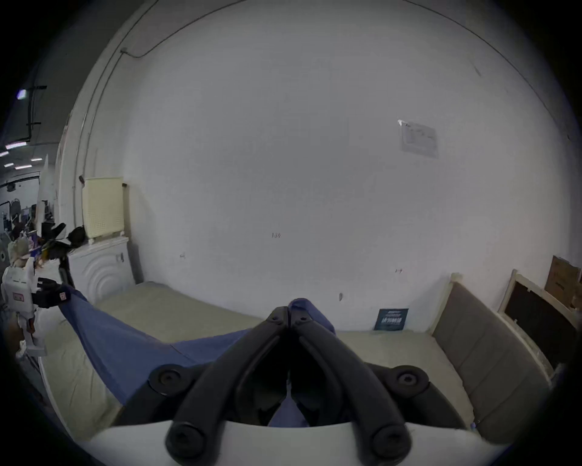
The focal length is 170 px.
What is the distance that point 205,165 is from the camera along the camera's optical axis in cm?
83.2

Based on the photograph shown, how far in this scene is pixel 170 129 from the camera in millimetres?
855

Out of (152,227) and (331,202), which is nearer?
(331,202)

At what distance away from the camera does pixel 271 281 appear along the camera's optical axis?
2.786 ft

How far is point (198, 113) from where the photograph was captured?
2.602 ft

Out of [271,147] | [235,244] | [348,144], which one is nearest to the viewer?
[348,144]

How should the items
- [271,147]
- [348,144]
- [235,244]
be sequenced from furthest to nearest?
[235,244] > [271,147] > [348,144]

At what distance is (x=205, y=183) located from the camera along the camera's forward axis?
0.850 metres

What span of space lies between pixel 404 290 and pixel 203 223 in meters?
1.125

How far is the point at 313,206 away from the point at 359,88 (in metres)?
0.634

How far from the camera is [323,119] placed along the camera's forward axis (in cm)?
65.9

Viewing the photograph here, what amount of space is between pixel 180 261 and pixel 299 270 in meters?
0.791

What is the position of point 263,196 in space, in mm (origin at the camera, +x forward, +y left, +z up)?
(788, 128, 173)

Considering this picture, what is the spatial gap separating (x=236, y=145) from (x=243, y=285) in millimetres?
736

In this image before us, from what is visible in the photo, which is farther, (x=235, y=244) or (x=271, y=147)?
(x=235, y=244)

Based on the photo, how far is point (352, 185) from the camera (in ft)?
2.264

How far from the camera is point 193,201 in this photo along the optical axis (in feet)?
2.910

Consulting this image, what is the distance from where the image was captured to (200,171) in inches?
33.28

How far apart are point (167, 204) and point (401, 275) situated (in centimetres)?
143.0

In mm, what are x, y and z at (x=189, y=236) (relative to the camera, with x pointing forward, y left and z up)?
(932, 617, -19)

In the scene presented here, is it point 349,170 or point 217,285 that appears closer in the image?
point 349,170

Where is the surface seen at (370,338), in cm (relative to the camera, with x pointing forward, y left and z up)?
(69.1, -39.1, -52.1)

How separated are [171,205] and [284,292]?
891mm
